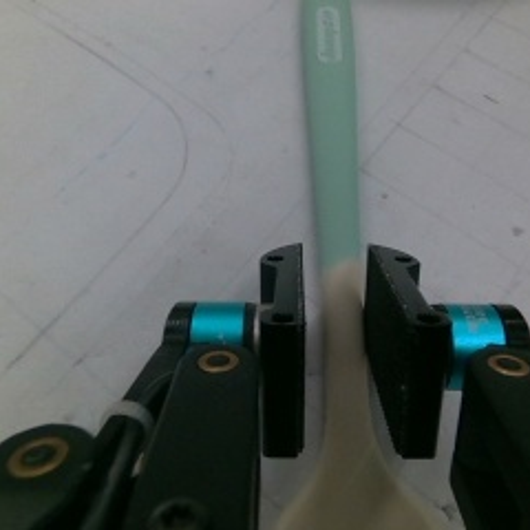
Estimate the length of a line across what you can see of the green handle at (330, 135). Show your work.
Actual size ~ 1.3 cm
Opposite edges: (308, 137), (356, 134)
Apparent size = sqrt((356 - 308)**2 + (137 - 134)**2) = 48 px
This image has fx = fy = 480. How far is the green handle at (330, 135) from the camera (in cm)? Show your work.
Depth = focal length * actual size / apparent size = 480 * 1.3 / 48 = 13.0 cm
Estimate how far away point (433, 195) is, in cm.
12.6
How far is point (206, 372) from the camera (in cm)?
6.3
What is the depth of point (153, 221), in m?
0.120
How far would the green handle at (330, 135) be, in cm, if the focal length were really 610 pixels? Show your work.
Depth = focal length * actual size / apparent size = 610 * 1.3 / 48 = 16.5 cm
